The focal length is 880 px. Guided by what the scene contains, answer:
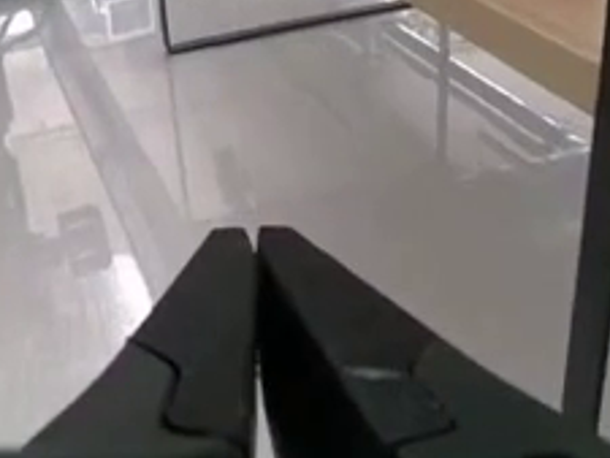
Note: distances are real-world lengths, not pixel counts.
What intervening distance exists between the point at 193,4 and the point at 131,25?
5.6cm

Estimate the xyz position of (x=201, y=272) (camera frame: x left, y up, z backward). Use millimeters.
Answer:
(11, -4, -93)

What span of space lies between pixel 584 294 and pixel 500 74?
32.5cm

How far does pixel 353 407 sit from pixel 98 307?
0.944 ft

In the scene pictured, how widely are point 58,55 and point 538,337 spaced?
0.365m

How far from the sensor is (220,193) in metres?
0.415

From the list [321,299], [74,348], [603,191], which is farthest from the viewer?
[74,348]

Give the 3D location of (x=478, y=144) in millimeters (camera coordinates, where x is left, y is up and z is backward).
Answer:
(-83, 43, -448)

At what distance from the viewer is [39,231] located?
1.285 ft

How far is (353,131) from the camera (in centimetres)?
46.2

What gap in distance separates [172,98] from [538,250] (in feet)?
0.738

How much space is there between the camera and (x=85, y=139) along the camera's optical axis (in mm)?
462

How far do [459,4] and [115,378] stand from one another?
17.8 centimetres

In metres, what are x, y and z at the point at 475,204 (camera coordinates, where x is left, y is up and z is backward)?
(-0.073, 0.012, -0.405)

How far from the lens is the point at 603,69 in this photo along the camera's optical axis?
177mm

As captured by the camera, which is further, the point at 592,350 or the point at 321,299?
the point at 592,350

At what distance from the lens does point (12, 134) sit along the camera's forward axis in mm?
470

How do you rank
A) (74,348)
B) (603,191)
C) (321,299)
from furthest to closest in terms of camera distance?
(74,348)
(603,191)
(321,299)

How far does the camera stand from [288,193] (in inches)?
16.31

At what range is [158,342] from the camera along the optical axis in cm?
7.6

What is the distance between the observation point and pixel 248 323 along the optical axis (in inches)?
3.20

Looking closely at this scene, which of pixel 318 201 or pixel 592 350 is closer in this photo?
pixel 592 350
